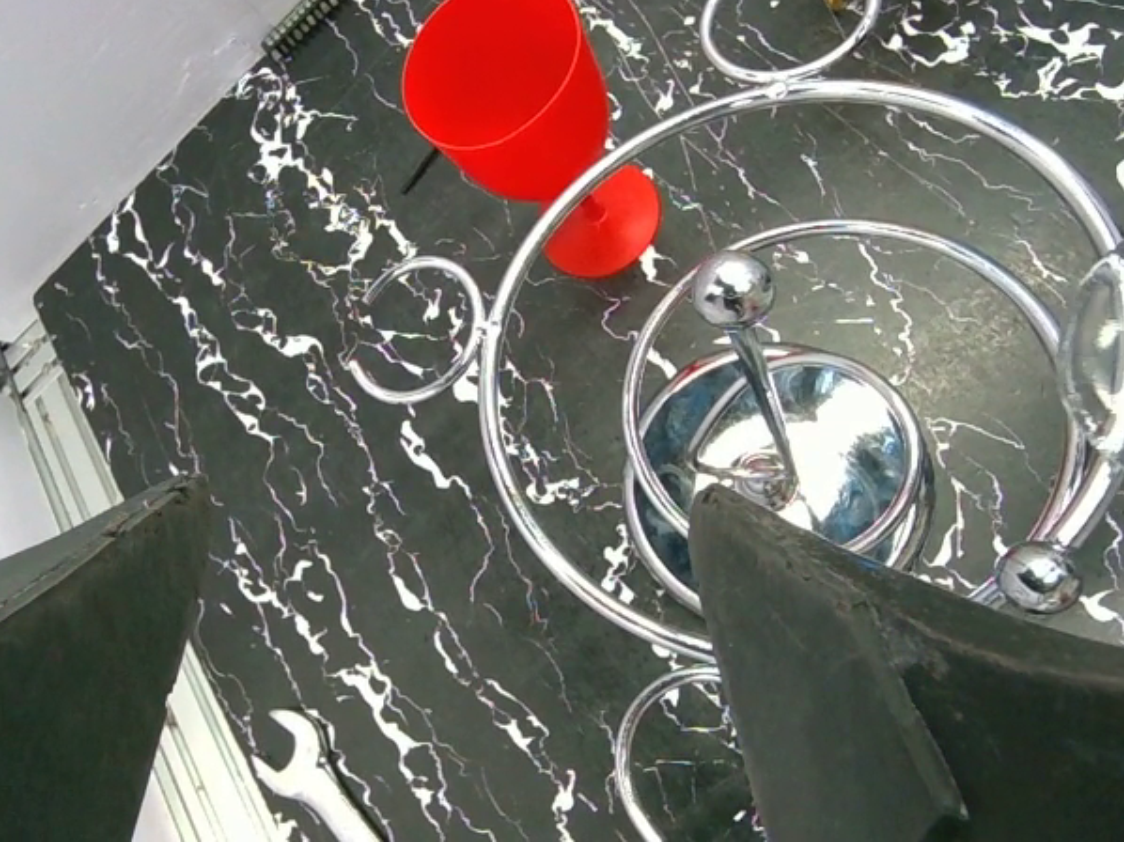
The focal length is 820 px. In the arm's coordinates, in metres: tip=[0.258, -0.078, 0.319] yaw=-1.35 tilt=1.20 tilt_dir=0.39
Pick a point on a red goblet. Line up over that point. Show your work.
Red goblet: pixel (504, 89)
Going straight down, the gripper lands at: (687, 588)
Offset right in the picture ≈ -0.053 m
Offset up in the picture ≈ 0.231 m
Picture right, in the arm's axes = (cos(yaw), sin(yaw)) = (cos(-1.35), sin(-1.35)) = (0.219, -0.976)
Picture up, in the arm's axes = (-sin(yaw), cos(yaw)) = (0.976, 0.219)
Move = offset right · picture right + offset up · picture up = -0.053 · (0.219, -0.976) + 0.231 · (0.976, 0.219) = (0.214, 0.102) m
Target = tip + move = (0.258, -0.078) + (0.214, 0.102) = (0.472, 0.024) m
Distance to move = √(0.214² + 0.102²) = 0.237 m
Lined up to begin with (within 0.02 m)? 0.237 ≥ 0.02, so no
